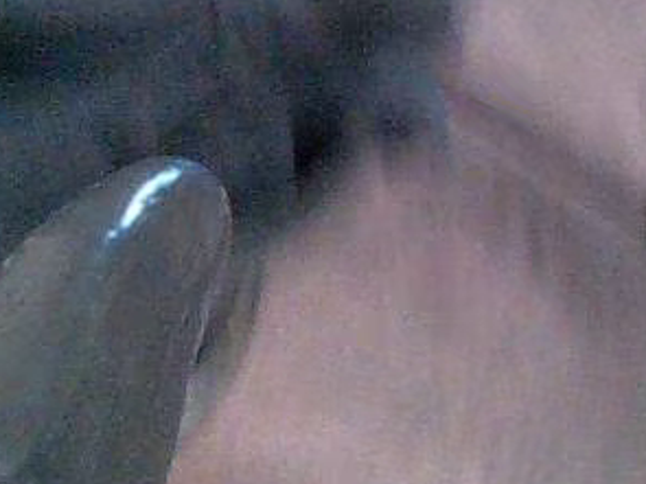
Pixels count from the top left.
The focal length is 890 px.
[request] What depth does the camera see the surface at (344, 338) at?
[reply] 66.8 centimetres.
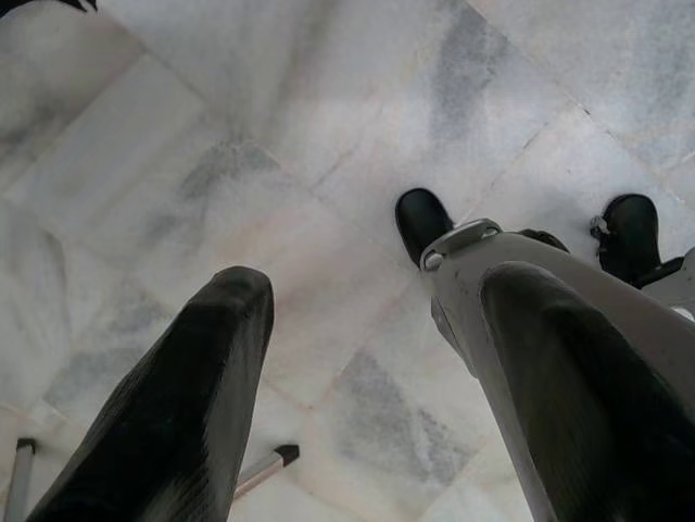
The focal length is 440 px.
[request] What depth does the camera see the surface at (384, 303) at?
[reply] 66.4 centimetres.
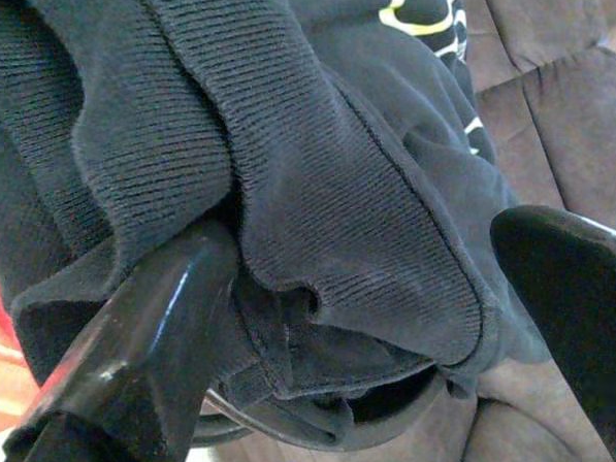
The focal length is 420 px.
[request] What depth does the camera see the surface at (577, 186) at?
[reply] 86.1 centimetres.
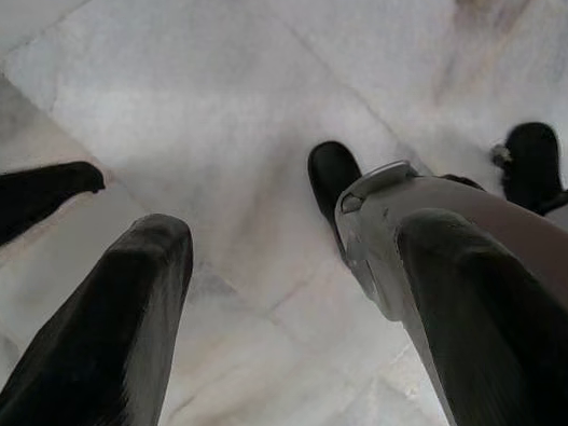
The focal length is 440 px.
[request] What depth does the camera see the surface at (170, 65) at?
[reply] 60.1 centimetres.
